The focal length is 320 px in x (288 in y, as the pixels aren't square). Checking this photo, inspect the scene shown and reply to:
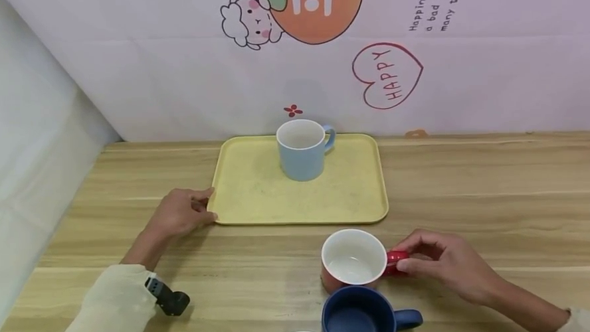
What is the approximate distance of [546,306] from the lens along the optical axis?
1.024ft

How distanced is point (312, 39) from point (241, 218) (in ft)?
1.079

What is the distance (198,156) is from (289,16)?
0.334 meters

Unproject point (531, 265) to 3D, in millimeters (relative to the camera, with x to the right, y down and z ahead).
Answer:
(348, 162, 450)

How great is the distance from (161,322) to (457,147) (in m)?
0.599

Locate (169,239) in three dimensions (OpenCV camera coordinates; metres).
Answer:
(-0.166, 0.108, 0.414)

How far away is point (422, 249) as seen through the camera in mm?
436

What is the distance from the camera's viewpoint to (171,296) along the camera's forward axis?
0.388 metres

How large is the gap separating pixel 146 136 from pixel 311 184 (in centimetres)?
37.9

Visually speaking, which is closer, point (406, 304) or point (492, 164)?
point (406, 304)

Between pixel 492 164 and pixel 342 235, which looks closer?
pixel 342 235

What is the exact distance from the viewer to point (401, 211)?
0.522 m

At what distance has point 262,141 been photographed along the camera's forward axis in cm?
65.0

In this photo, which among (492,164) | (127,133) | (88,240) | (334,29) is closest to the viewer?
(334,29)

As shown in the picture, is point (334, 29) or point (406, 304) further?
point (334, 29)

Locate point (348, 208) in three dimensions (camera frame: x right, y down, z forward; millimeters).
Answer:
(89, 80, 522)

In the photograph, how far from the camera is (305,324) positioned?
1.356 feet

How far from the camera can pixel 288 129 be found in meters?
0.526

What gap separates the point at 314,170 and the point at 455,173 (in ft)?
0.833

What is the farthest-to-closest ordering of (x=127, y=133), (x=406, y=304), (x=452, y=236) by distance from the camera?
(x=127, y=133) → (x=406, y=304) → (x=452, y=236)

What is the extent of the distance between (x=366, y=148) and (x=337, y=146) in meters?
0.056

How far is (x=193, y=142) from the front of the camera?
676 millimetres

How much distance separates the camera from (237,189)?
571mm
